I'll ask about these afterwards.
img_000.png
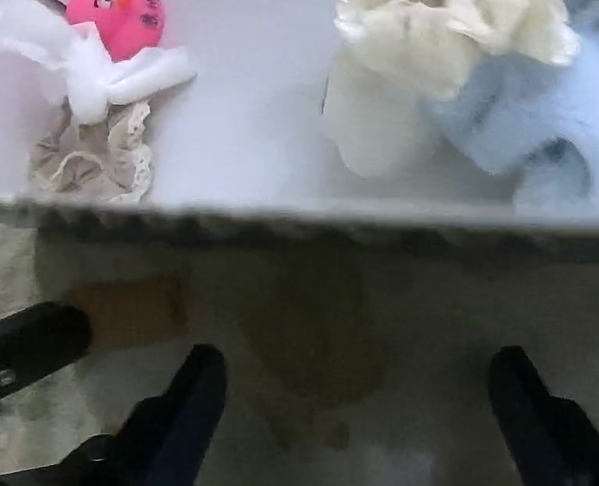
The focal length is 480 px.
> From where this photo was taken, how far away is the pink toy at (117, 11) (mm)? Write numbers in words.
one hundred sixty-seven millimetres
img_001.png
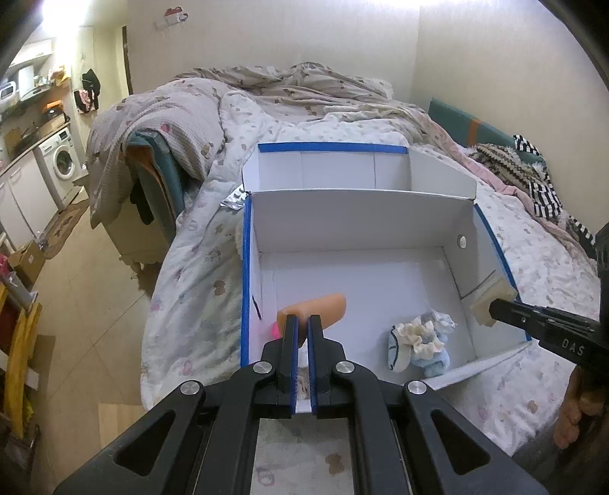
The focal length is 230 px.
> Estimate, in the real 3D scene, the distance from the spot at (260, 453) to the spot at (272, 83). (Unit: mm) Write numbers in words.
one thousand six hundred five millimetres
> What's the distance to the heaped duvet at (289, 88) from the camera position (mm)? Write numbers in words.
one thousand one hundred twenty-five millimetres
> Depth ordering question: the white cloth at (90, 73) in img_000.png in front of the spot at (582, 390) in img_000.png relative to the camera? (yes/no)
no
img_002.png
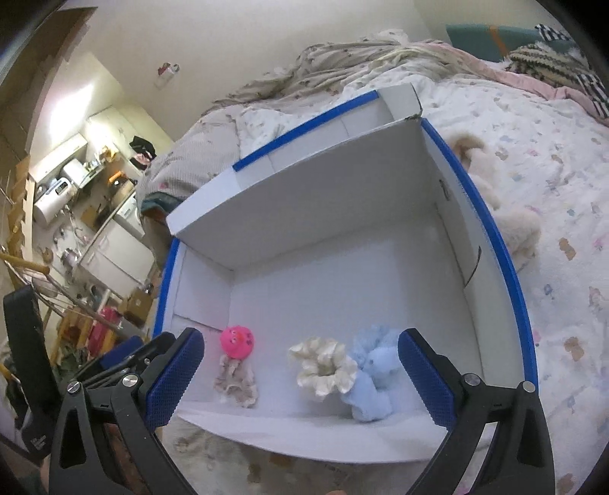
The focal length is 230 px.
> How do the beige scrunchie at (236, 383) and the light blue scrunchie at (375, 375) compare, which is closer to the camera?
the light blue scrunchie
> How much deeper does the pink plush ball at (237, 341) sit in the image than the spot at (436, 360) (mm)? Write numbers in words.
one hundred ninety-six millimetres
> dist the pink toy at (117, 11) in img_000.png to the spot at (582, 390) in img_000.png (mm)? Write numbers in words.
two hundred seven millimetres
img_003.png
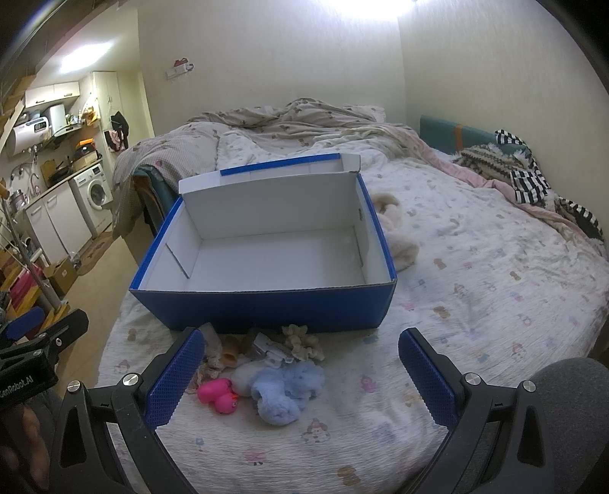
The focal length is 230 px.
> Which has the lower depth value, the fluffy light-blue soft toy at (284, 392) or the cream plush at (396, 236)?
the fluffy light-blue soft toy
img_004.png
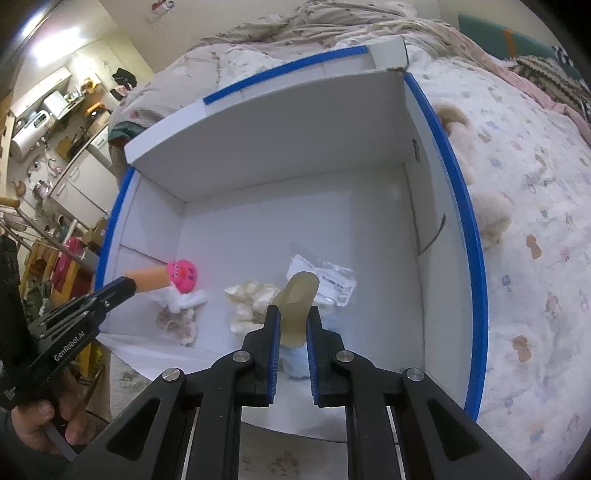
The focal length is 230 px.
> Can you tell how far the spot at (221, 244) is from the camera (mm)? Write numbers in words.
two hundred seventy-nine millimetres
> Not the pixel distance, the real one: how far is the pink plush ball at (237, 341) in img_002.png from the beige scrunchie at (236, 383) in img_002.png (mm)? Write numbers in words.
fifty-eight millimetres
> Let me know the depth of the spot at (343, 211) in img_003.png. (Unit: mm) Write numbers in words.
four hundred twenty-seven millimetres
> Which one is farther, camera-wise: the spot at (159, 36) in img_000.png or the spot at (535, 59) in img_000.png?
the spot at (159, 36) in img_000.png
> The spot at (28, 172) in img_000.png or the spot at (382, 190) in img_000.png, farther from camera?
the spot at (28, 172) in img_000.png
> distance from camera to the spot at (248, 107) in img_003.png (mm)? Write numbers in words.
one thousand four hundred twenty millimetres
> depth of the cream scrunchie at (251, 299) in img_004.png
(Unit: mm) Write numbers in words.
one hundred sixty-eight millimetres
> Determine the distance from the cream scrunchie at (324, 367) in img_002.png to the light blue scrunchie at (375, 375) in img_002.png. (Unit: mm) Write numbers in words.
forty-two millimetres
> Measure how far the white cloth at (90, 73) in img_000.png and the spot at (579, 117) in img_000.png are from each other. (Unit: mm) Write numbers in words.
one hundred sixty-four millimetres
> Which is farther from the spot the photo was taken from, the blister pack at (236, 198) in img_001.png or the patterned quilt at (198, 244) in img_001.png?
the blister pack
